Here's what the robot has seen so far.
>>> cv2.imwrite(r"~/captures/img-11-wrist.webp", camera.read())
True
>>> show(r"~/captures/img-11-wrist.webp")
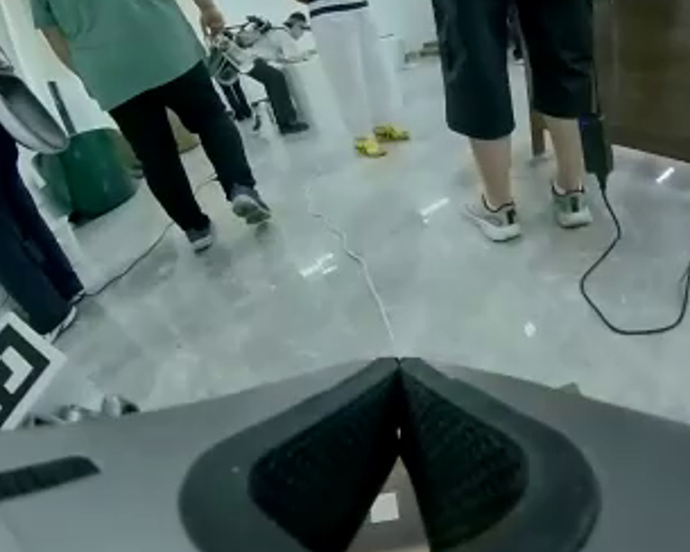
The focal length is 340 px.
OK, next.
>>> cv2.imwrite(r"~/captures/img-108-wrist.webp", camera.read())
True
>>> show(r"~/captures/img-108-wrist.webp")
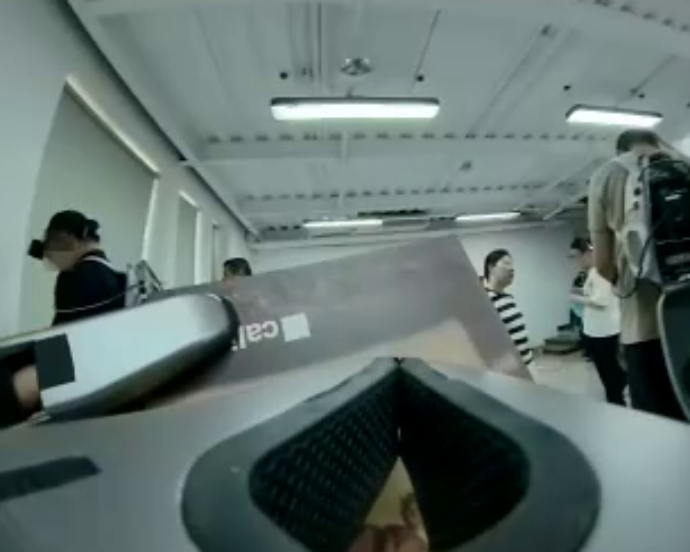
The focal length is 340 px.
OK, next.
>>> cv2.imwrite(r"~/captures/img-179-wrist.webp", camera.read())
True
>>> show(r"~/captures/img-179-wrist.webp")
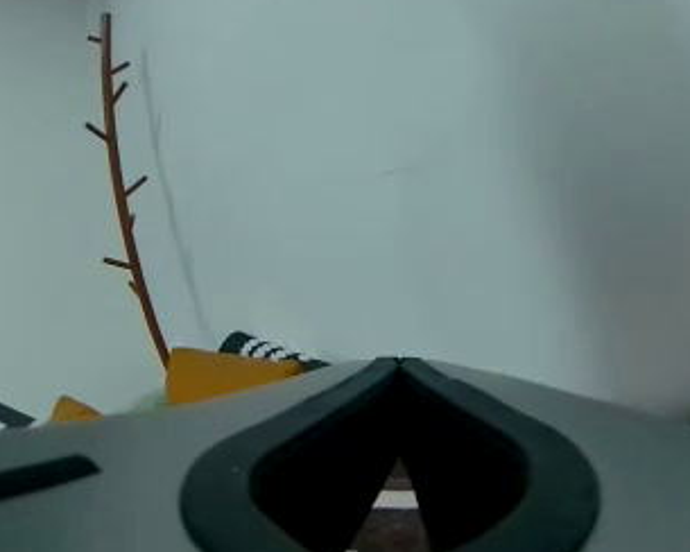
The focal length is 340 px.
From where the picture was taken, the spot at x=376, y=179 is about 463 millimetres away.
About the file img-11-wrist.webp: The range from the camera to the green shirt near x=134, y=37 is 876 millimetres.
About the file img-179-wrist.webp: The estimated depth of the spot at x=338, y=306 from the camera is 618 millimetres.
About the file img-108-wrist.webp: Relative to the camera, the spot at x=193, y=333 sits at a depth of 130 millimetres.
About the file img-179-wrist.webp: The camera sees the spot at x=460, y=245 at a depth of 412 millimetres.
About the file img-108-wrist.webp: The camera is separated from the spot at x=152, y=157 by 2670 millimetres.
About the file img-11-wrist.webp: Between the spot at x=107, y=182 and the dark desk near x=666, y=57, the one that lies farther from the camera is the spot at x=107, y=182.
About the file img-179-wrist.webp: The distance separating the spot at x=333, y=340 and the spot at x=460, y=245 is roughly 339 millimetres.
